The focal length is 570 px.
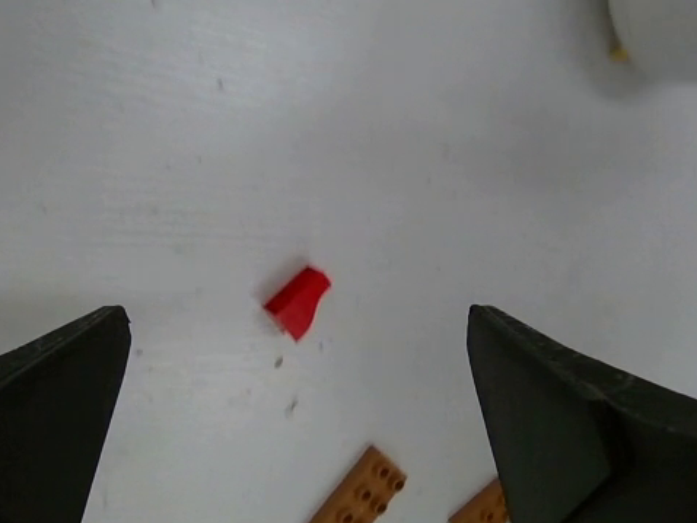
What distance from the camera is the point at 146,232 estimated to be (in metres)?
0.24

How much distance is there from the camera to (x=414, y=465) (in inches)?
13.97

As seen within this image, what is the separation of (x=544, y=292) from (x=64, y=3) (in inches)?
12.61

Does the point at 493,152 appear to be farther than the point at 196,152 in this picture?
Yes

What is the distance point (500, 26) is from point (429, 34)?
0.05 m

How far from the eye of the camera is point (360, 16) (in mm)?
274

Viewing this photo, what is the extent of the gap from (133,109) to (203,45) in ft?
0.13

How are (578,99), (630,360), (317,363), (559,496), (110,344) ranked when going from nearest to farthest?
(559,496)
(110,344)
(317,363)
(578,99)
(630,360)

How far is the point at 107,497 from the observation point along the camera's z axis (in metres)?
0.25

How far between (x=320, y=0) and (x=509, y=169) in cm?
15.5

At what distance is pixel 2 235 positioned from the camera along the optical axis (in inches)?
8.25

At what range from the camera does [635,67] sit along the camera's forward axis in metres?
0.39

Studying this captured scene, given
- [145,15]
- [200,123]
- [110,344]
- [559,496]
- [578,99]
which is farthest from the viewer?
[578,99]

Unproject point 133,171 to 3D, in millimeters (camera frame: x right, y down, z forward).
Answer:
(-89, -38, 231)

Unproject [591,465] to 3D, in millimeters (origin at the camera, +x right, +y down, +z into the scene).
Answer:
(36, 30, 86)

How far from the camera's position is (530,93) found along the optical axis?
0.34m

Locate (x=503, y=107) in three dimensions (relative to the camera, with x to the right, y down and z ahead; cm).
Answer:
(9.0, -9.0, 33.5)

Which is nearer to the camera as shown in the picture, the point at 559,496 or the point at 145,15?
the point at 559,496

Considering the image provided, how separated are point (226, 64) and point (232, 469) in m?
0.20

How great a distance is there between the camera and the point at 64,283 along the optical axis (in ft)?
0.74

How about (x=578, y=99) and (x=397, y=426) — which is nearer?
(x=397, y=426)

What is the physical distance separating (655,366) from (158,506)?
0.41 metres

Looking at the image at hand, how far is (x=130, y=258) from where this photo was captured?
23.8cm
